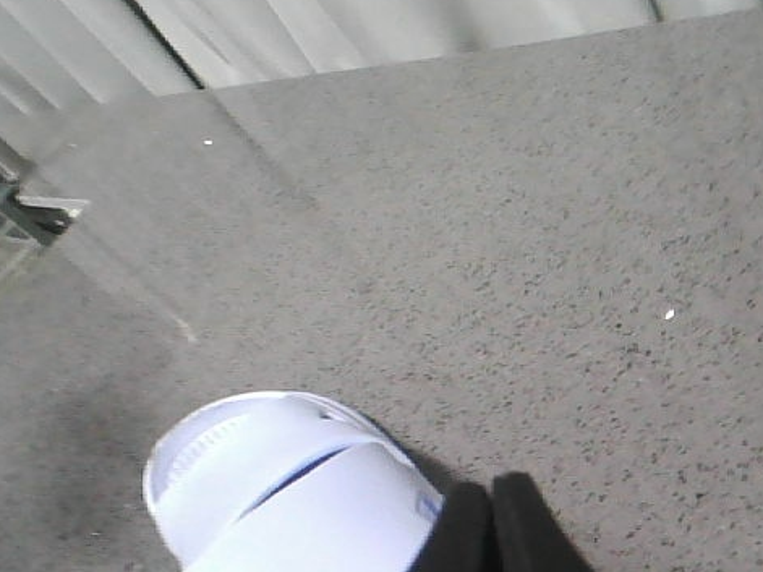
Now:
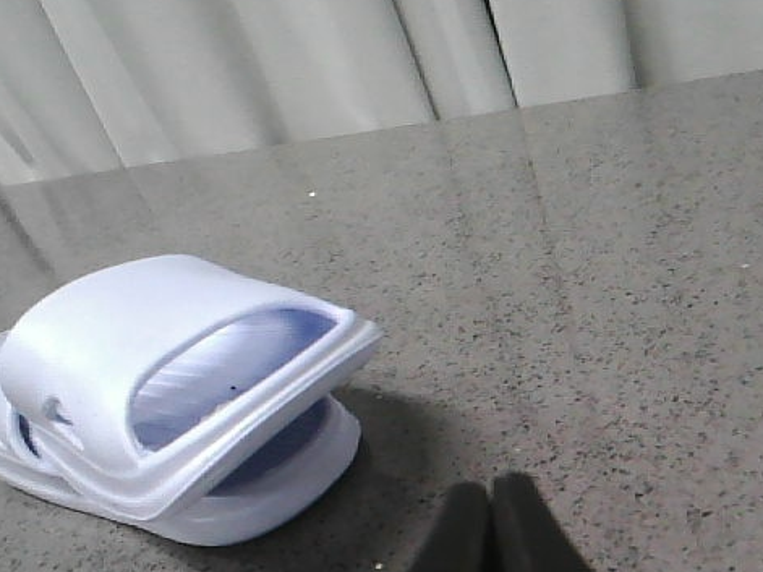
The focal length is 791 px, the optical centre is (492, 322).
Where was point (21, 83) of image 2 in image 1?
out of view
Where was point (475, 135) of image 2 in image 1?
[710, 63]
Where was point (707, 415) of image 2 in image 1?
out of view
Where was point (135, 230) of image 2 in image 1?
[328, 189]
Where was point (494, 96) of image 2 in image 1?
out of view
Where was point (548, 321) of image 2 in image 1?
out of view
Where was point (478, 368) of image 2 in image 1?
[712, 563]
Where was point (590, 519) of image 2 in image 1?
out of view
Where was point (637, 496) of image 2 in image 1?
out of view
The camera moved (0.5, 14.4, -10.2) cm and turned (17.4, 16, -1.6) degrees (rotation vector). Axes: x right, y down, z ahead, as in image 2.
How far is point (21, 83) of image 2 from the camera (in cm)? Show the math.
Match in image 1: out of view, so can't triangulate
Depth ≈ 80.3 cm
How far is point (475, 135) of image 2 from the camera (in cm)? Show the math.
Match in image 1: (710, 63)
Lens distortion: small
Without the rotation = (710, 63) rotated by (-17.4, -16, 1.6) degrees = (481, 320)
Parallax in y = 320 − 135 = 185 px
Pixels from centre = 320 − 322 = -2 px
Depth = (focal length × move down − pixels from centre × move ahead) ÷ parallax = (791 × 14.4 − (-2) × (-10.2)) ÷ 185 = (11390.4 − 20.4) ÷ 185 = 11370 ÷ 185 = 61.5 cm
